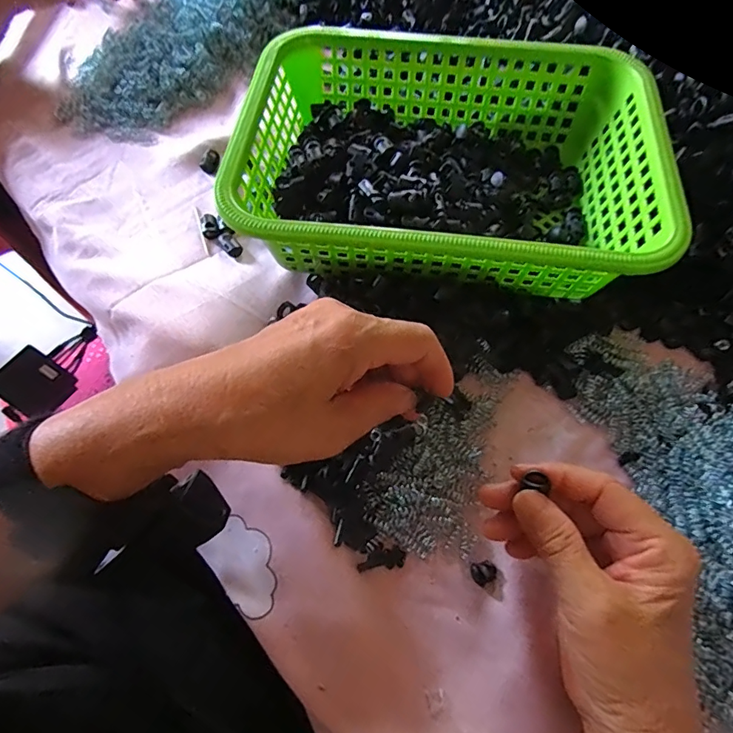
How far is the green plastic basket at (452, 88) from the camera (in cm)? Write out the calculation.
Endpoints: (215, 177), (689, 213)
True size ~ 36.8 cm
Apparent size = sqrt((689 - 215)**2 + (213 - 177)**2) = 475 px
Focal length ~ 470 px
Distance = focal length * true size / apparent size = 470 * 36.8 / 475 = 36.4 cm
